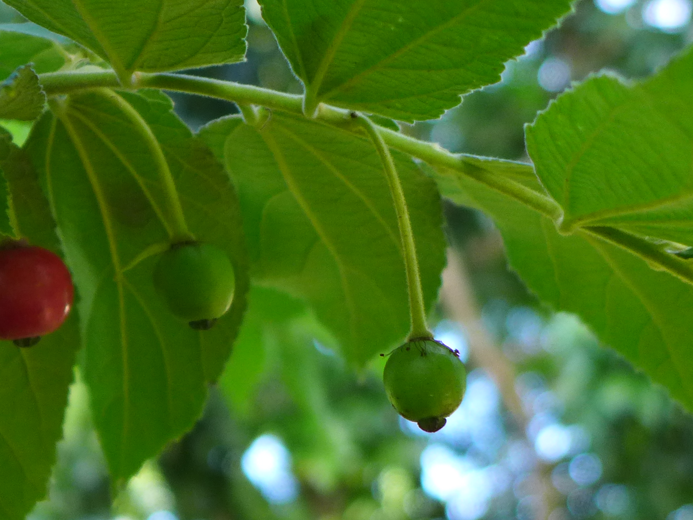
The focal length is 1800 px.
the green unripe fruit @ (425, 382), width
0.010 metres
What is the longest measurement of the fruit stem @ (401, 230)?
0.028 metres
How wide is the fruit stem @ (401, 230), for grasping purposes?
0.002 metres
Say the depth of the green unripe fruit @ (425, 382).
0.221 metres
